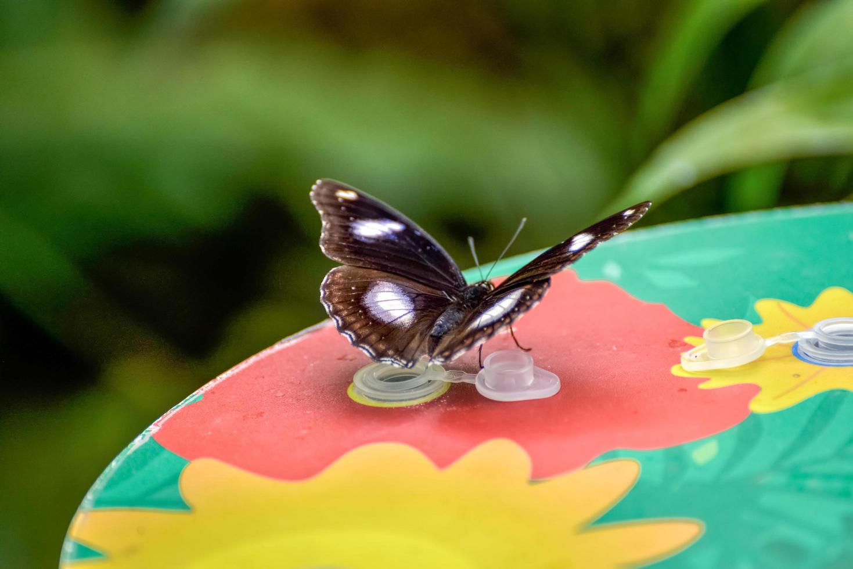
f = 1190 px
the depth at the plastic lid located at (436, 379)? 297 mm.
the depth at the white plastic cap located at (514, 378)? 287 mm.
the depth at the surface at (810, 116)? 416 mm.
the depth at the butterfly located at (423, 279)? 325 mm.
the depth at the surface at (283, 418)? 285 mm.
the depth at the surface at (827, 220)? 357 mm.
